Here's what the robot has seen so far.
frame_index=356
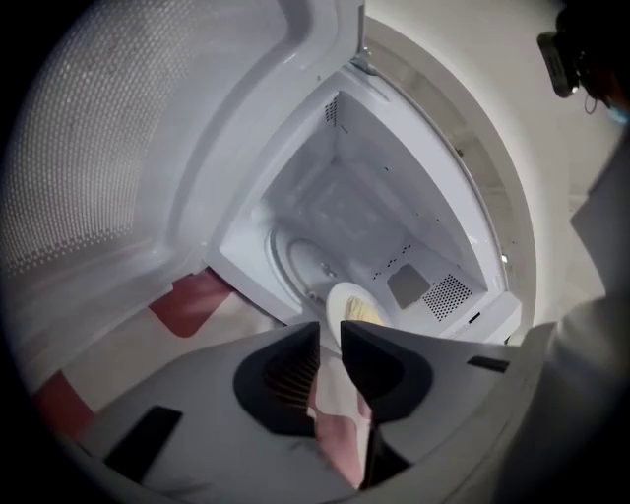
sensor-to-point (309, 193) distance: 33.9 cm
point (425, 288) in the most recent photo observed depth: 22.7 cm
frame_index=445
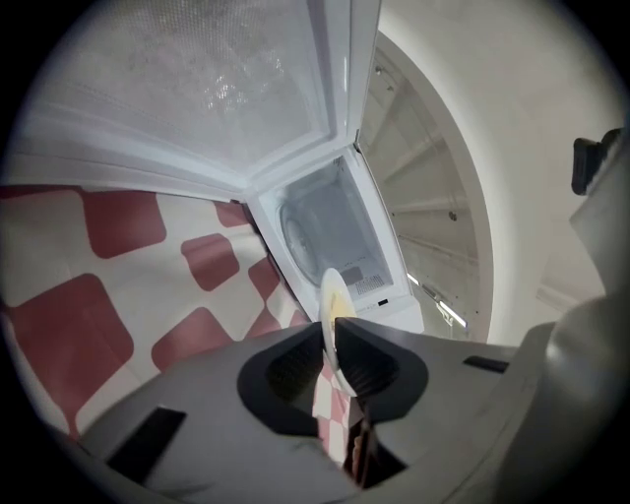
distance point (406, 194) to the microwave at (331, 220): 390.8 cm
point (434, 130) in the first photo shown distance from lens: 7.9 cm
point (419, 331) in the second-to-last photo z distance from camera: 18.3 cm
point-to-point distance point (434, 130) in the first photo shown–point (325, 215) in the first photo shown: 29.2 cm
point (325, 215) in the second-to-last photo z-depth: 36.1 cm
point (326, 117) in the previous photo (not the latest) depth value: 10.3 cm
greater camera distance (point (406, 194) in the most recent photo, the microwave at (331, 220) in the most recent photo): point (406, 194) in the most recent photo
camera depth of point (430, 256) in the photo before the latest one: 26.3 cm
